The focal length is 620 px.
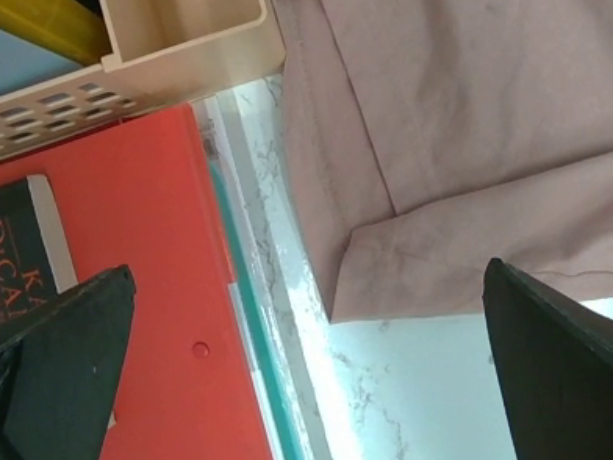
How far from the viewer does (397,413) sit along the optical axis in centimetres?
33.0

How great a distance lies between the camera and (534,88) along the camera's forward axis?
0.31m

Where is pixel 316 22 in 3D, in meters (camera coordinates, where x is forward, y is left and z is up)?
(0.322, -0.005, 0.111)

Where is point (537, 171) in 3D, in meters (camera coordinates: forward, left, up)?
(0.315, -0.119, 0.030)

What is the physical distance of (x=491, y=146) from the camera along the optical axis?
31.6 centimetres

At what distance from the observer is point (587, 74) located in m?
0.31

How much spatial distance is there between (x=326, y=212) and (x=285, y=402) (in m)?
0.10

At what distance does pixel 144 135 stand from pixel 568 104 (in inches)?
8.42

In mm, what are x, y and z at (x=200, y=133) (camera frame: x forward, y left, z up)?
(301, 52, 47)

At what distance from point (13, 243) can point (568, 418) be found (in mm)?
269

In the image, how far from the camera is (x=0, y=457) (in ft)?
0.29

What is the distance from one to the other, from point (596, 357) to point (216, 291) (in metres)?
0.21

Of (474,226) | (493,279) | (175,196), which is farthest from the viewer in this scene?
(474,226)

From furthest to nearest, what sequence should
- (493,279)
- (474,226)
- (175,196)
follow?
(474,226) > (175,196) > (493,279)

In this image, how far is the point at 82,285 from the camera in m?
0.13

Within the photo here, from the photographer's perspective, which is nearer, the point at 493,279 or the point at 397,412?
the point at 493,279

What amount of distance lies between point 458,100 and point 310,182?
0.09m

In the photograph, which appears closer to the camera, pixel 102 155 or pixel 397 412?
pixel 102 155

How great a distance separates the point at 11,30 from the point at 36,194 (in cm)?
10.4

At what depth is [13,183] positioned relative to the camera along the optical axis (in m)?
0.29

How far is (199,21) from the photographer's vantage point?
0.33 metres

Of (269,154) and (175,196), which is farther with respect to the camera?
(269,154)

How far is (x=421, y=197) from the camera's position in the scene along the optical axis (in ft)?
1.06
